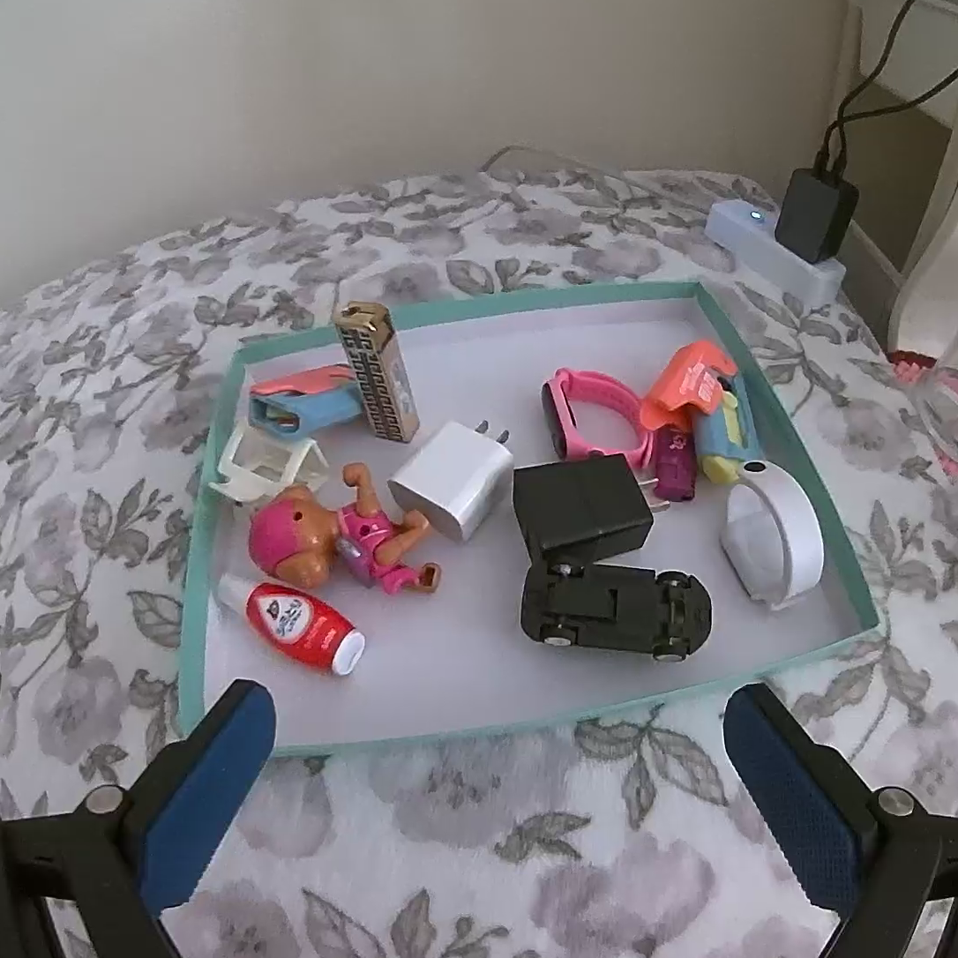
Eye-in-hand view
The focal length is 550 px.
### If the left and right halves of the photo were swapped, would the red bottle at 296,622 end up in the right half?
Yes.

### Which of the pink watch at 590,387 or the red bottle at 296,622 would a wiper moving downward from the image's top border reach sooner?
The pink watch.

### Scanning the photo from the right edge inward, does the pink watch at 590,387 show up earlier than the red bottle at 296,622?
Yes.

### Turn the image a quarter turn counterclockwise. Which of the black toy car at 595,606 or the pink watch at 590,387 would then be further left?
The pink watch.

